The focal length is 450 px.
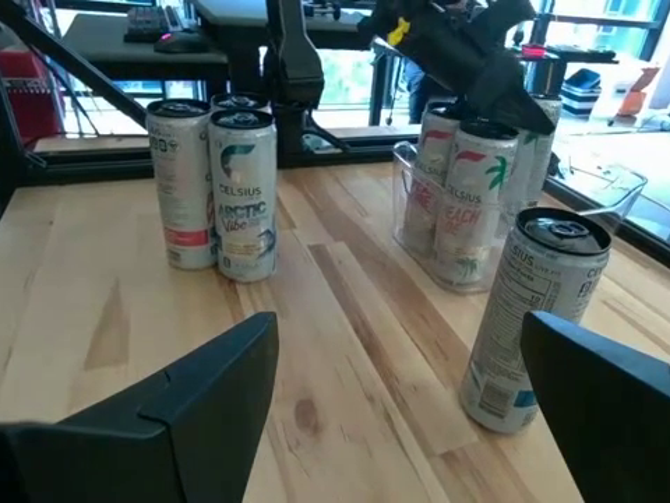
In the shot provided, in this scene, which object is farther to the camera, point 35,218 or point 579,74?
point 579,74

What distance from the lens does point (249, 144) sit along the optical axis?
14.76 inches

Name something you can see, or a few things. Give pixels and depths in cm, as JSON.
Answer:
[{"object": "lone can", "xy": [522, 291], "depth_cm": 25.7}]

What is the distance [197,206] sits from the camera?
423 mm

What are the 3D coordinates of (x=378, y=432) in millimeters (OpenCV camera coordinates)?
(31, 126, 314)

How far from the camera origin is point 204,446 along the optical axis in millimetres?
69

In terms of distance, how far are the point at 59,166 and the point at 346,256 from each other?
15.96 inches

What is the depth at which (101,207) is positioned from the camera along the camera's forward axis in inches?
22.19

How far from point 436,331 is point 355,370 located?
0.297 ft

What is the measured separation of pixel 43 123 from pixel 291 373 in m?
2.093

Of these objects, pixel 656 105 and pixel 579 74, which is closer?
pixel 579 74

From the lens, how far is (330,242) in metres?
0.525

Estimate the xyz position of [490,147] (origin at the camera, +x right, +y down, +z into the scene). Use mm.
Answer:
(135, -90, 384)

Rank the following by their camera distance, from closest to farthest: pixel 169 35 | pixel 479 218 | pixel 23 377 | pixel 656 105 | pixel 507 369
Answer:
pixel 507 369 → pixel 23 377 → pixel 479 218 → pixel 169 35 → pixel 656 105

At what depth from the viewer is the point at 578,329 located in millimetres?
91

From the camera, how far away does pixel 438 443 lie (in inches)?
12.13

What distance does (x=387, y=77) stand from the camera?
2.904 metres

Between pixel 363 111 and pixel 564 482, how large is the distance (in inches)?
128.44
